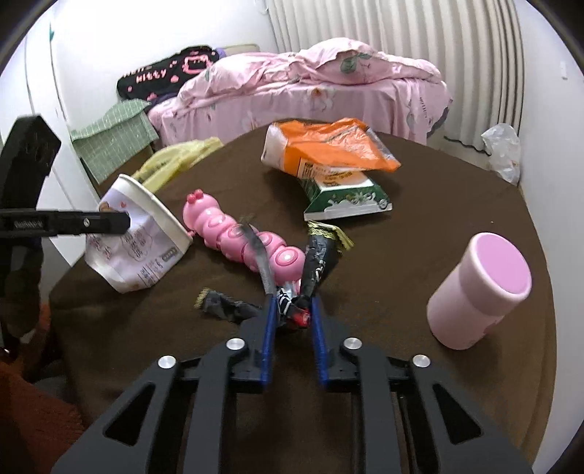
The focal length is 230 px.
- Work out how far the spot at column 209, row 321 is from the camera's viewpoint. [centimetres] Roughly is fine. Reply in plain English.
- The camera sees the spot at column 209, row 321 at a depth of 15 centimeters.
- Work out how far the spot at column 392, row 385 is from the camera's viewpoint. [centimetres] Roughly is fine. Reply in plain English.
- The camera sees the spot at column 392, row 385 at a depth of 6 centimeters.
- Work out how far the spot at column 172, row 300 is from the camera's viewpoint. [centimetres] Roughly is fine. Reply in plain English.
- The camera sees the spot at column 172, row 300 at a depth of 16 centimeters.
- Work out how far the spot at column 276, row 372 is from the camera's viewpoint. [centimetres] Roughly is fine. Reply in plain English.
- The camera sees the spot at column 276, row 372 at a depth of 12 centimeters.
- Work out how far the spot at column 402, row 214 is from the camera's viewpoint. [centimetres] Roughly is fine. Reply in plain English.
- The camera sees the spot at column 402, row 214 at a depth of 21 centimeters.
